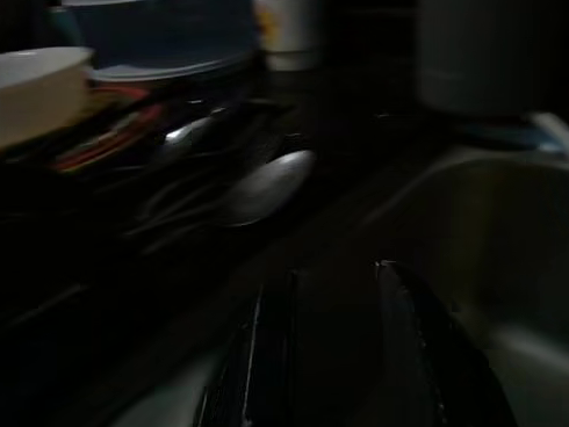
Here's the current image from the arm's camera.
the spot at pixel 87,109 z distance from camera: 382 mm
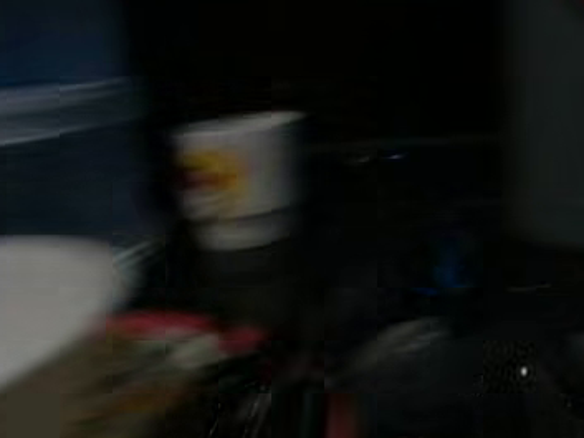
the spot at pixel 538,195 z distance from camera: 404 mm
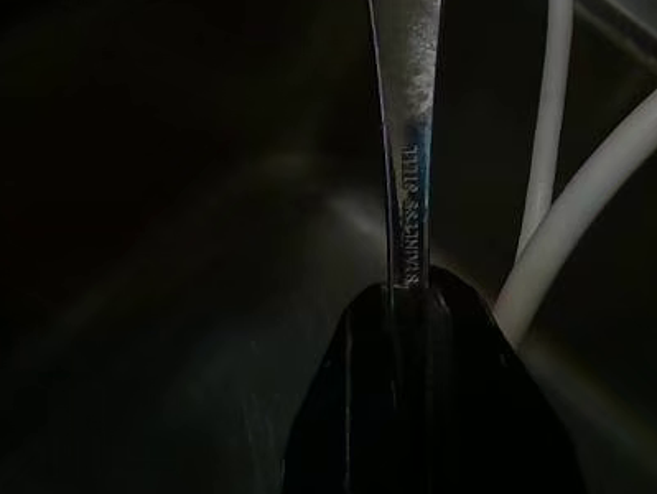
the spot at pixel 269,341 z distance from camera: 345 mm
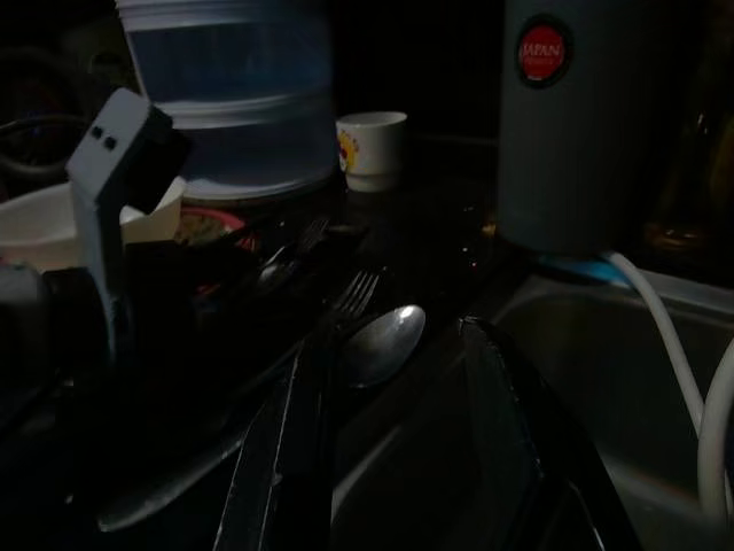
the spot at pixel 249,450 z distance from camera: 73 mm
